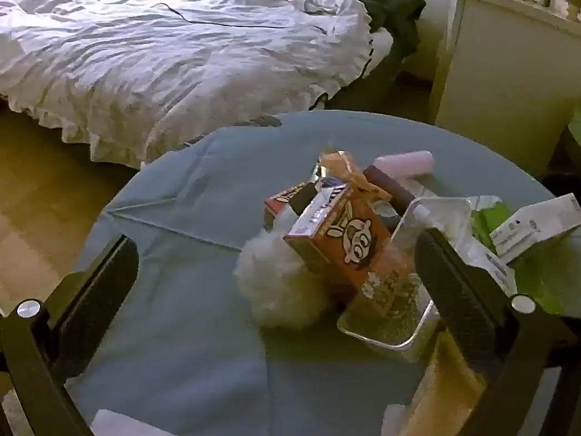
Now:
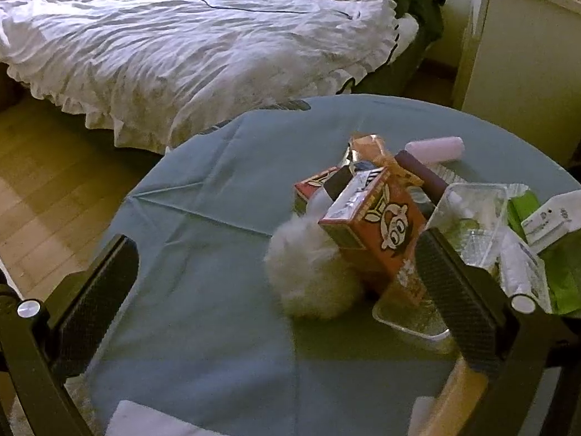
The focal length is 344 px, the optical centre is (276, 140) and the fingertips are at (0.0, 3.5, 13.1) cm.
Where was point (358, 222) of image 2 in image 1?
[321, 237]
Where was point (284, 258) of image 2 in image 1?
[253, 271]
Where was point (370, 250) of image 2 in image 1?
[334, 264]
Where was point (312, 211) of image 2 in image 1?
[279, 227]
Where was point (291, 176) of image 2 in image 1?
[261, 191]
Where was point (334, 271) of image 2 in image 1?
[302, 284]
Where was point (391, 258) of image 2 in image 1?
[355, 271]
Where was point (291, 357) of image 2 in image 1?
[264, 367]
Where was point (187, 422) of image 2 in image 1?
[165, 431]
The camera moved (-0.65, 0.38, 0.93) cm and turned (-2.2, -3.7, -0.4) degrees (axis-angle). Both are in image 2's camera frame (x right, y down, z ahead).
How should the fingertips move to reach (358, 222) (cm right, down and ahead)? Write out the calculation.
In image 1: (321, 237)
Lens distortion: too large to triangulate
Estimated depth ≈ 17.9 cm
Right of the camera ≈ 4.4 cm
Down from the camera ≈ 4.5 cm
From the fingertips = (right, down, depth) - fingertips = (4.4, 4.5, 17.9) - (0.0, 3.5, 13.1) = (4.4, 1.0, 4.8) cm
Is that point where the fingertips would close? no
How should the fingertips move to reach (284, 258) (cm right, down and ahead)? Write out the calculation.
In image 1: (253, 271)
Lens distortion: small
Corrected for the turn = (253, 271) rotated by (2.2, 3.7, 0.4) degrees = (275, 256)
Disparity in x = 275 - 284 = -9 px, too small to triangulate
Estimated depth ≈ 21.3 cm
Right of the camera ≈ 0.5 cm
Down from the camera ≈ 7.6 cm
From the fingertips = (right, down, depth) - fingertips = (0.5, 7.6, 21.3) - (0.0, 3.5, 13.1) = (0.5, 4.1, 8.2) cm
Is that point where the fingertips would close? no
